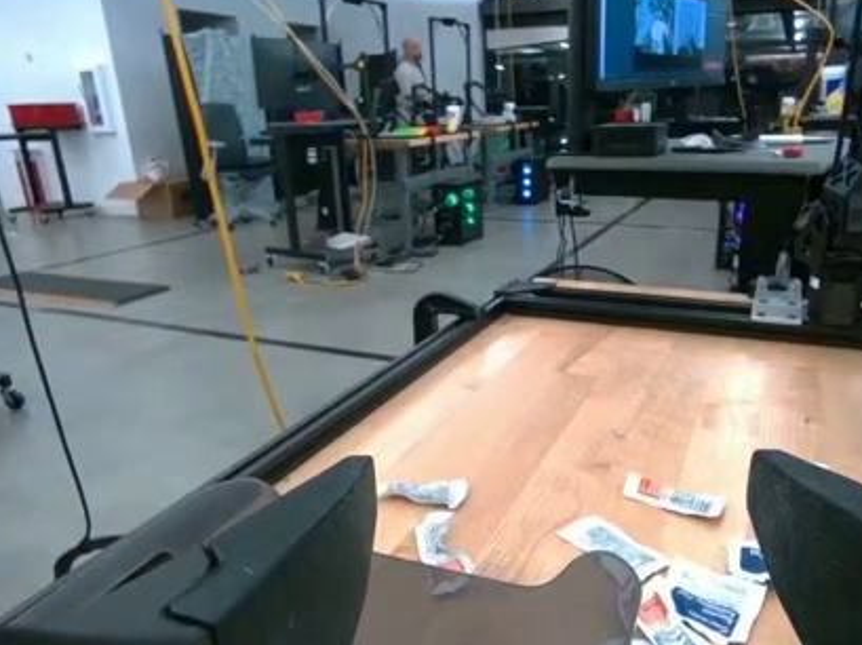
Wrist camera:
EE-frame delta to the white packet at [595, 536]:
4.7 cm to the right, then 17.8 cm down, then 24.1 cm forward.
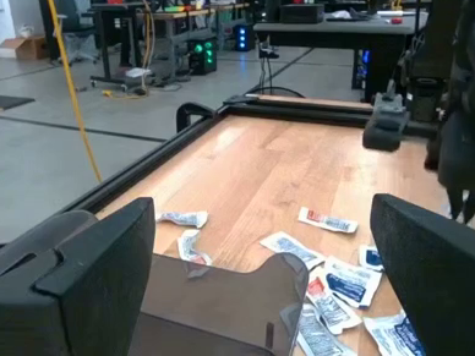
EE-frame delta to the white packet at [282, 244]:
4.7 cm to the right, then 17.8 cm down, then 24.1 cm forward.
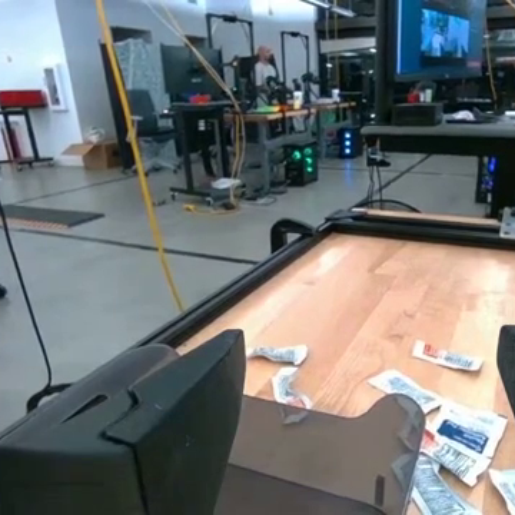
EE-frame delta to the blue label at [467, 437]:
9.1 cm to the right, then 17.6 cm down, then 17.3 cm forward.
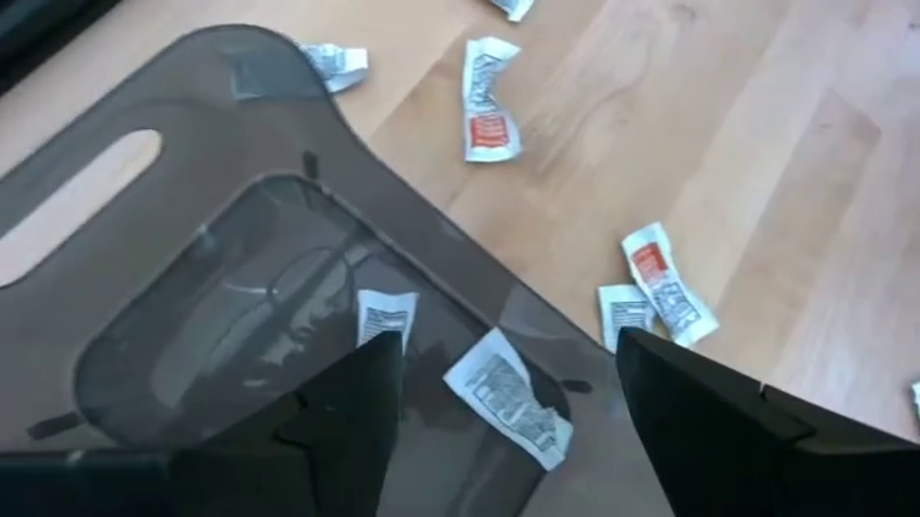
EE-frame delta to the small white packet at [486, 378]:
0.1 cm to the left, then 5.8 cm down, then 7.2 cm forward.
